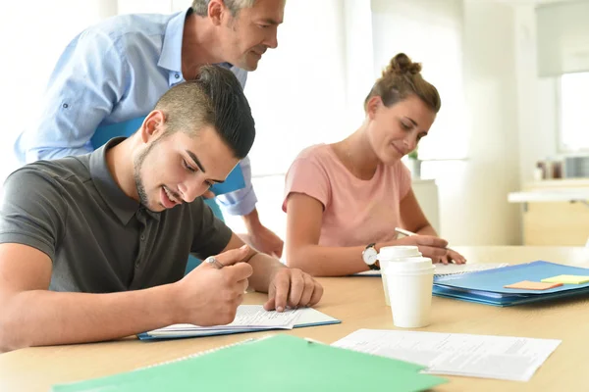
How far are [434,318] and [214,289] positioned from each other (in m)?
0.38

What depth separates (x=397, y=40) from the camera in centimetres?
536

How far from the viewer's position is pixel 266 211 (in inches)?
163

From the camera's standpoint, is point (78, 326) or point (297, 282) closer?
point (78, 326)

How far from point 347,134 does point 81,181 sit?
385 centimetres

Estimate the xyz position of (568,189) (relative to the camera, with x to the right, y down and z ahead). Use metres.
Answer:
(2.27, -0.05, 5.64)

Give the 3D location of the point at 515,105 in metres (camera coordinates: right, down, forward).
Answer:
(2.31, -0.95, 7.12)

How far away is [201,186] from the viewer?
128 centimetres

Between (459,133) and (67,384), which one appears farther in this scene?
(459,133)

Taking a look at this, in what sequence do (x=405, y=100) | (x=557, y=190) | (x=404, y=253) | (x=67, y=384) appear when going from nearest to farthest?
(x=67, y=384) < (x=404, y=253) < (x=405, y=100) < (x=557, y=190)

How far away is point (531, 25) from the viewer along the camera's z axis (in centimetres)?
706

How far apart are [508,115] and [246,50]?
18.5 ft

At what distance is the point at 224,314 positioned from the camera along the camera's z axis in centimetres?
106

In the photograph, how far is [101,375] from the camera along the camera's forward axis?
860mm

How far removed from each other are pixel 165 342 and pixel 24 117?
1789mm

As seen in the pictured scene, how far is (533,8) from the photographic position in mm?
6969

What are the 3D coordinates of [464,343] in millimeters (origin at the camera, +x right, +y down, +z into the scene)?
(238, 206, 952)

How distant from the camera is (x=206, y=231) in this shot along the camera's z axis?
1.64m

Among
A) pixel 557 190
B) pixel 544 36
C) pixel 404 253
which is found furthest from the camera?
pixel 544 36

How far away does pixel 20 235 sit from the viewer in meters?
1.09

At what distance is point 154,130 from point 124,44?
1.69 feet

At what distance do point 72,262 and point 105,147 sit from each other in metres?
0.24

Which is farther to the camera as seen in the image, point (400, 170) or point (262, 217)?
point (262, 217)
